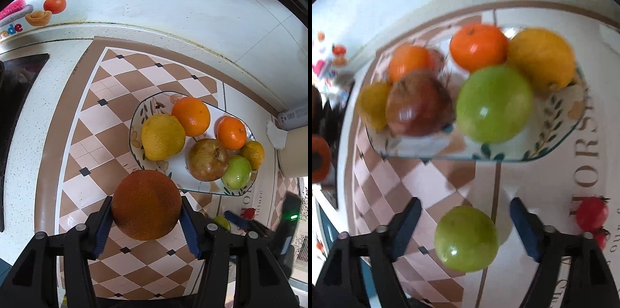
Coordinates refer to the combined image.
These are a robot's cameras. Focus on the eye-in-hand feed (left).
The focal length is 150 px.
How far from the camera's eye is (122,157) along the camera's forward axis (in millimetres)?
222

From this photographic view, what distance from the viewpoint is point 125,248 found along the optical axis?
0.200 metres

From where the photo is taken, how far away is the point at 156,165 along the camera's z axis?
0.222m

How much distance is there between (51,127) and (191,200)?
27.4 cm

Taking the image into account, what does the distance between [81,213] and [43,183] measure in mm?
82

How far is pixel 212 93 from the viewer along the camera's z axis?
0.950ft

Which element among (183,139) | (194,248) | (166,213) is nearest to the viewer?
(194,248)

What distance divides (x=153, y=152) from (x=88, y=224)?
12.7 cm

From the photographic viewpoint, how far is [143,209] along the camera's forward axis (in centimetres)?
8.2

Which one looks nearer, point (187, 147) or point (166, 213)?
point (166, 213)

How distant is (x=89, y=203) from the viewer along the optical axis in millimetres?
199

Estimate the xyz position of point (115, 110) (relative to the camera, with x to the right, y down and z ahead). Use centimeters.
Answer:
(-6.4, -7.4, 23.0)

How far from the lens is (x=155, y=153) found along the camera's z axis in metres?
0.184

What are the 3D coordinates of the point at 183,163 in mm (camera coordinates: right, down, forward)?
(49, 15, 238)

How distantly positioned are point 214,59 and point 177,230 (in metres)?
0.382

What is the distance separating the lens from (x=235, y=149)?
23.5 centimetres
